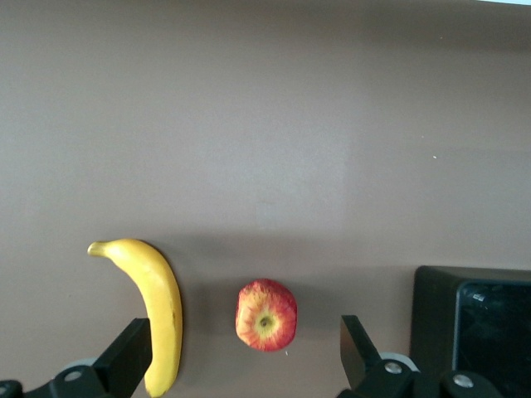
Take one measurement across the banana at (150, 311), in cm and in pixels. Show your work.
Actual size ~ 16.7 cm
Opposite edges: (120, 239), (177, 373)
Size in pixels = sqrt((177 - 120)**2 + (373 - 239)**2) = 146 px
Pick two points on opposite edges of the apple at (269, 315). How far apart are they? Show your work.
Actual size ~ 6.3 cm
Opposite edges: (236, 315), (296, 315)
Size in pixels = 296 - 236 = 60 px
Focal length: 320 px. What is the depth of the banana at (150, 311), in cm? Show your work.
Depth = focal length * actual size / size in pixels = 320 * 16.7 / 146 = 36.6 cm
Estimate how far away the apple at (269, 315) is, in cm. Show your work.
Depth = focal length * actual size / size in pixels = 320 * 6.3 / 60 = 33.6 cm
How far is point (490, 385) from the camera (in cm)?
9.3
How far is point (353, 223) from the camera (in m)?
0.385
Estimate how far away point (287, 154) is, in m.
0.382
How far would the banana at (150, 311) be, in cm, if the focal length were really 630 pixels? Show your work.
Depth = focal length * actual size / size in pixels = 630 * 16.7 / 146 = 72.1 cm
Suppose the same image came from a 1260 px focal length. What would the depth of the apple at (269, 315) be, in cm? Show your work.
Depth = focal length * actual size / size in pixels = 1260 * 6.3 / 60 = 132.3 cm
